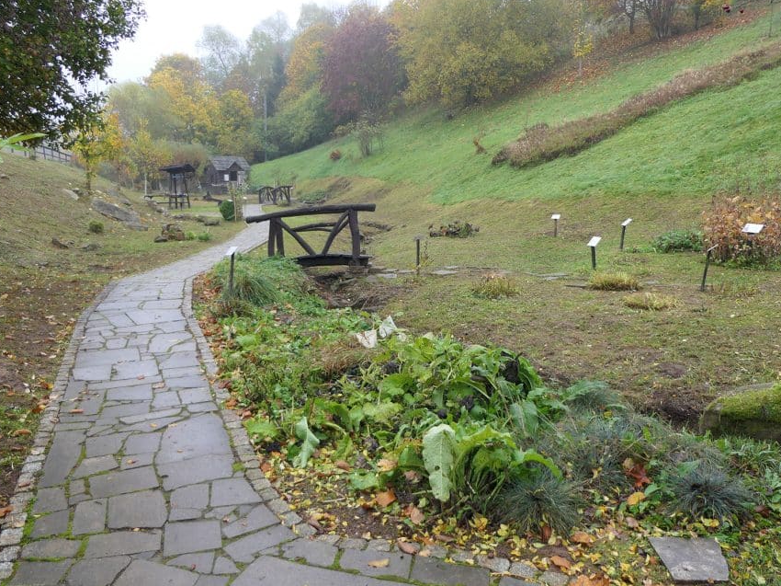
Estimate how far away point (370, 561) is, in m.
2.883
